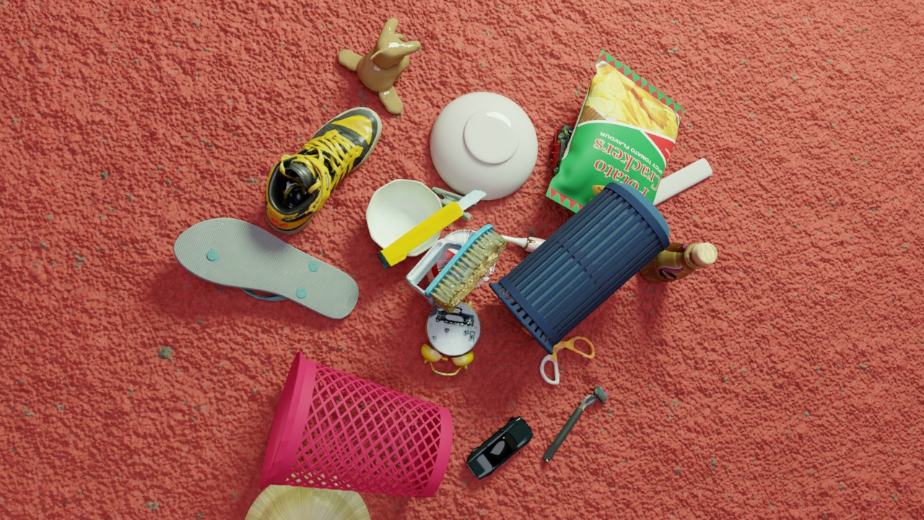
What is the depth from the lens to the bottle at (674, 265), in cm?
102.6
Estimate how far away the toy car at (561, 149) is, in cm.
107.7
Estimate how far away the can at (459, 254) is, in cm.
98.7
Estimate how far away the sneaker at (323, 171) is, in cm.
96.6
